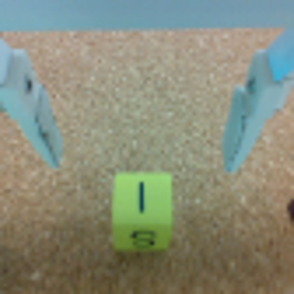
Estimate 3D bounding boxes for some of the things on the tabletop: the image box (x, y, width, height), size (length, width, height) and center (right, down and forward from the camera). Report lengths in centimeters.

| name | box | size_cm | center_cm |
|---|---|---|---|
| yellow-green cube | [112, 172, 60, 80] | [3.4, 3.2, 3.7] | [-0.3, 4.0, 22.0] |

